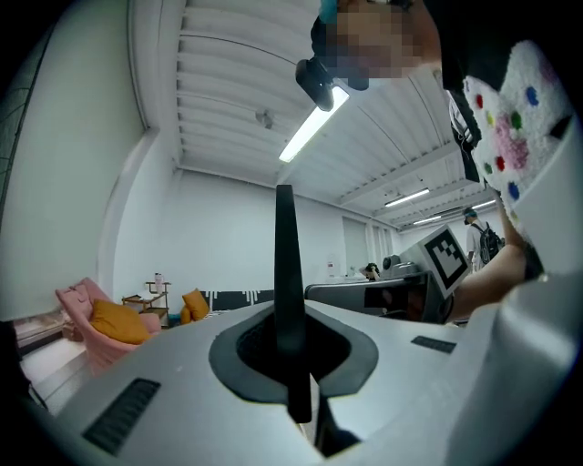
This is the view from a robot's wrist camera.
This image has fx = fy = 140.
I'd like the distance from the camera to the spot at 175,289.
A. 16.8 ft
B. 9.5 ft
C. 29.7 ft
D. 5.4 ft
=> D
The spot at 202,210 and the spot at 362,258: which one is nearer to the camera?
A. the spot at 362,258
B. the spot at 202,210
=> B
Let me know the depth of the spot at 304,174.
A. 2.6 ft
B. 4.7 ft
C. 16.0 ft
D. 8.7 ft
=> D
